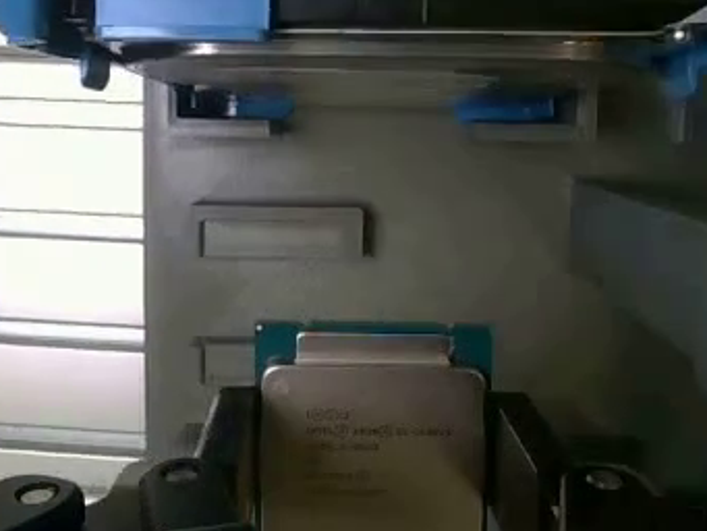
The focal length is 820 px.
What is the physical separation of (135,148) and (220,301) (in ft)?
0.200

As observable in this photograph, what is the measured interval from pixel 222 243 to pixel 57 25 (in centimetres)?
15.2

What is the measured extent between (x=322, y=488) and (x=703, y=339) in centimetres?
7.4

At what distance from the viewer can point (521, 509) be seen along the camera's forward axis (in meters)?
0.123

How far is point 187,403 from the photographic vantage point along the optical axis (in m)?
0.285

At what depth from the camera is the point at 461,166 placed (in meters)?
0.272

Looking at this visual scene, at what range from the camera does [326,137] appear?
270mm

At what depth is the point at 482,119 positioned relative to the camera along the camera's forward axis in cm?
26.3

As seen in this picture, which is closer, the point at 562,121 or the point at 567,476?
the point at 567,476

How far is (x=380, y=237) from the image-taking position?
0.906 feet

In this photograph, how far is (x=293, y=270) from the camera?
10.77 inches

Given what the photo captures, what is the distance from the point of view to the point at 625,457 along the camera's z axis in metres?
0.289

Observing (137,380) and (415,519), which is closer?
(415,519)

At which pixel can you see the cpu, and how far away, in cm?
[372,453], 14.1 cm

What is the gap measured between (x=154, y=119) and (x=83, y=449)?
0.408 feet

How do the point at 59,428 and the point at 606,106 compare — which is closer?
the point at 606,106

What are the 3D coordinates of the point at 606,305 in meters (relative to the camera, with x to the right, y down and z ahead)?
(0.084, 0.013, 0.280)

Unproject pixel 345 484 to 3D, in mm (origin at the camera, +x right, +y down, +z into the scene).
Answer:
(-2, 37, 142)
